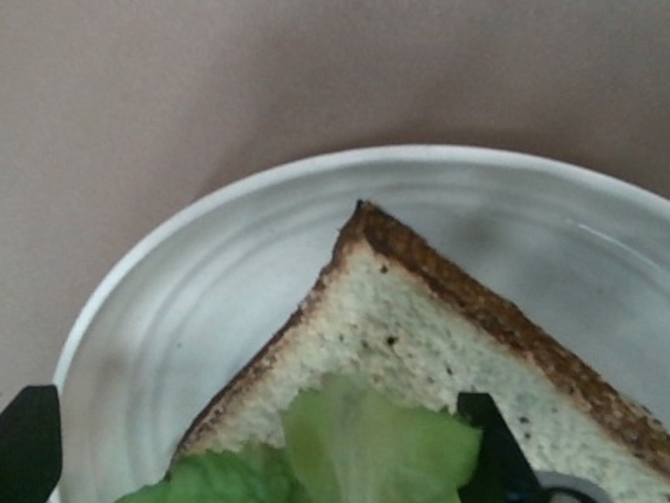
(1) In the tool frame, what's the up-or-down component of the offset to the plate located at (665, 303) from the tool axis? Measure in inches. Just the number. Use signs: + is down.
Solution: -1.1
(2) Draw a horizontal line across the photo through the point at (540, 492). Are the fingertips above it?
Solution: yes
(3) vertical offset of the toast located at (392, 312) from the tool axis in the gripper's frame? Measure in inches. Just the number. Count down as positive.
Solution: -1.1
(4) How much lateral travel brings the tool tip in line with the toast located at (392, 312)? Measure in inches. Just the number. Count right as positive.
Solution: +1.1
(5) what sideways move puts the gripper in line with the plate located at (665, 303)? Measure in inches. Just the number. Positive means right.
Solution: +3.7
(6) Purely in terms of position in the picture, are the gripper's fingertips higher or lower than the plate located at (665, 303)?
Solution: lower
